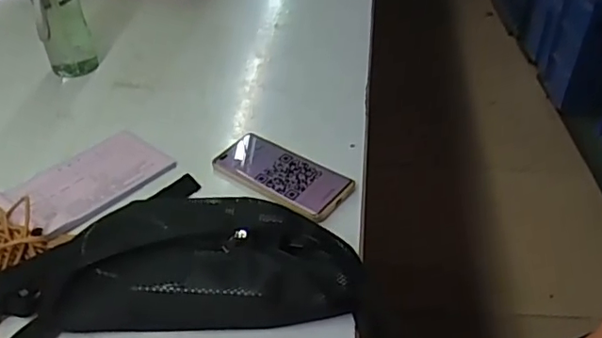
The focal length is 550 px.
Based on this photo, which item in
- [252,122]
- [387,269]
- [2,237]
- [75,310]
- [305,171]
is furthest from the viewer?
[387,269]

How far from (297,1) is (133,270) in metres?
0.73

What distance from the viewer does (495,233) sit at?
6.819 feet

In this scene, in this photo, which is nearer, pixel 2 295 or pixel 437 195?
pixel 2 295

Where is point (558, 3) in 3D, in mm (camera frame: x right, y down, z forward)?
(927, -598, 2028)

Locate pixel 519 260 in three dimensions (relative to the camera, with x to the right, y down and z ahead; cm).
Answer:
(81.1, 34.0, 207.0)

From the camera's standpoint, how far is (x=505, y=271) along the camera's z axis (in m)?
2.05

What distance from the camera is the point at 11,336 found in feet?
1.59

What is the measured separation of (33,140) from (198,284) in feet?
1.41

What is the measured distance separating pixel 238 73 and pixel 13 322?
0.48 metres

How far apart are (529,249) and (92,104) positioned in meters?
1.77

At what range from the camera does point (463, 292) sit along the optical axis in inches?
78.42

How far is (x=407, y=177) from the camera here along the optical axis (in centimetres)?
195.1

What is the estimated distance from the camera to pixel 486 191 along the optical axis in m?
2.06

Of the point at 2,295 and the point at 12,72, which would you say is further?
the point at 12,72

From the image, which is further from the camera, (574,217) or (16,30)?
(574,217)

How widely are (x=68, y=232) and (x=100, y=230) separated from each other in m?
0.08

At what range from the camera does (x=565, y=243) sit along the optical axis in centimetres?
210.7

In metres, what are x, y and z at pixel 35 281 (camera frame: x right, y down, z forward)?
(-0.249, 0.106, 0.509)

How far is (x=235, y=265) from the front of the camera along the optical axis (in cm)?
48.6

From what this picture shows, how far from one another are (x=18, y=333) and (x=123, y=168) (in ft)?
0.78

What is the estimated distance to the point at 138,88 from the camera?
814 millimetres

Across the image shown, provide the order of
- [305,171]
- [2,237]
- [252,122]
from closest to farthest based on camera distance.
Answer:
[2,237] < [305,171] < [252,122]
